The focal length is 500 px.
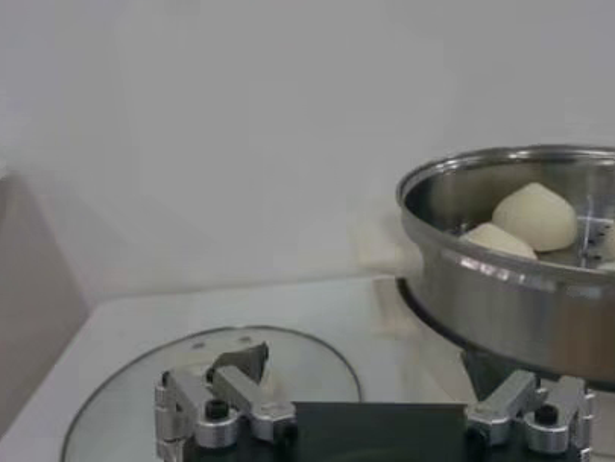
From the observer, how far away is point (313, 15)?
0.601m

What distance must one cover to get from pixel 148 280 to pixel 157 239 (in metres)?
0.069

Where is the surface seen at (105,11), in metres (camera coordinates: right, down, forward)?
(-0.237, -0.258, 0.607)

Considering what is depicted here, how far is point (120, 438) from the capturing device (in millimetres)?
481

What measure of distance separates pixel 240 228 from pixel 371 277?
198 mm

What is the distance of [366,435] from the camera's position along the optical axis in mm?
148

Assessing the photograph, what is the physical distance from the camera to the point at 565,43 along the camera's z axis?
0.602 m

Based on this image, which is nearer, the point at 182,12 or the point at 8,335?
the point at 182,12

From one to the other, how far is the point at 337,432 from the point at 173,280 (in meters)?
0.631

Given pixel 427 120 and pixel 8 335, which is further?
pixel 8 335

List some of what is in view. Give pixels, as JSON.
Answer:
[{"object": "glass lid", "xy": [126, 412]}]

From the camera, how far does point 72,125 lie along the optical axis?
2.177ft

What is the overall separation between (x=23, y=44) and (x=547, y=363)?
663 mm

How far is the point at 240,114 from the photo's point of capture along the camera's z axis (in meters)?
0.652

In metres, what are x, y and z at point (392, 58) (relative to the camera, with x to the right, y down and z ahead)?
(0.107, -0.215, 0.618)

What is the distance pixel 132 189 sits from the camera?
696mm

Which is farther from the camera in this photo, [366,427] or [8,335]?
[8,335]

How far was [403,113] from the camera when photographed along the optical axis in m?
0.644
